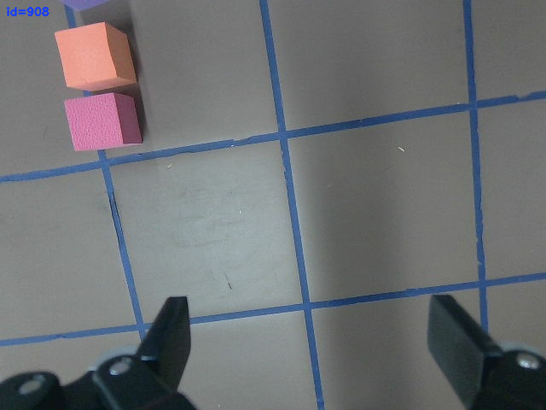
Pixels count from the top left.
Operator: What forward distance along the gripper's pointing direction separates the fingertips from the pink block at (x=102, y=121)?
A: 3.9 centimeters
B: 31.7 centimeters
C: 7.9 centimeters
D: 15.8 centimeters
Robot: B
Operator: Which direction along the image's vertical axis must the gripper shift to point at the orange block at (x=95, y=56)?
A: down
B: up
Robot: B
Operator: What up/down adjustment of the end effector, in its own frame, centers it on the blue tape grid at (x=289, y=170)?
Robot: up 0.6 centimeters
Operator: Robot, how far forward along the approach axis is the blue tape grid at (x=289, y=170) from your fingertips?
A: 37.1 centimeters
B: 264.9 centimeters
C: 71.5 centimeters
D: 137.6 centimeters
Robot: A
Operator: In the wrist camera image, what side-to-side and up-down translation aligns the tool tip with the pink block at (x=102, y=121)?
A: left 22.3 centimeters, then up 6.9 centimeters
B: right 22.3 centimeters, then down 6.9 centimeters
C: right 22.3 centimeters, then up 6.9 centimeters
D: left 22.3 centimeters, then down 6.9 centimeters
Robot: A
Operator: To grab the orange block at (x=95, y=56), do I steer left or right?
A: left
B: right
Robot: A
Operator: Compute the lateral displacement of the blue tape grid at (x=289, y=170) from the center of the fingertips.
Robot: left 0.7 centimeters
